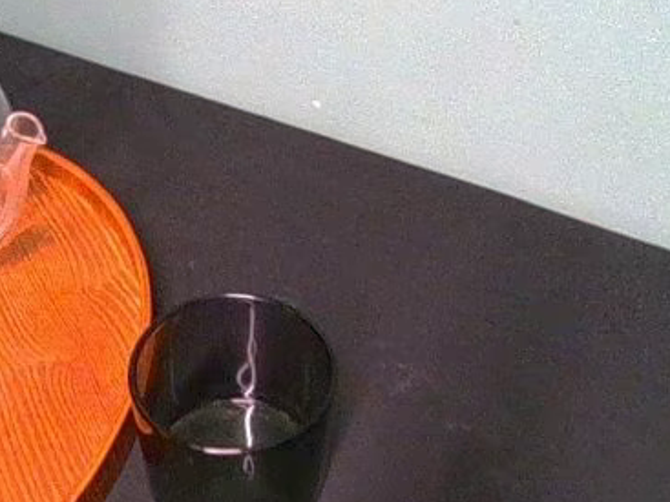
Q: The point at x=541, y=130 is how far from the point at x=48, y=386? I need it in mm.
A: Roughly 268 mm.
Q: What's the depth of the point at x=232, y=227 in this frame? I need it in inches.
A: The point at x=232, y=227 sits about 14.4 in away.
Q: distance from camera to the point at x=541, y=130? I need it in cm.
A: Estimated at 38.2 cm.
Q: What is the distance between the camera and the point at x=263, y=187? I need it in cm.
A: About 39.3 cm.
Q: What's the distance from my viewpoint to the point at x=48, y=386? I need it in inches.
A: The camera is 10.9 in from the point at x=48, y=386.
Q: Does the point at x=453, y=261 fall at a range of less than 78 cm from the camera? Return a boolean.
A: true
